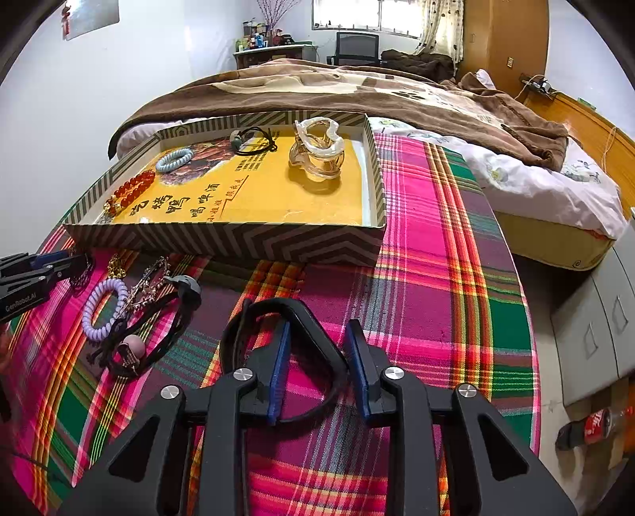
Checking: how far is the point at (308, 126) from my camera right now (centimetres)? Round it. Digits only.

23

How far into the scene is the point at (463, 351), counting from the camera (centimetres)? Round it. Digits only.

12

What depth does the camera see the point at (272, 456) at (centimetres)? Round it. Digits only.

9

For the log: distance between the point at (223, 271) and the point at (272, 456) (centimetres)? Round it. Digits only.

12

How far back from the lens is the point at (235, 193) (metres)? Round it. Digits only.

0.21

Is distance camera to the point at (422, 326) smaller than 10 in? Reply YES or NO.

YES

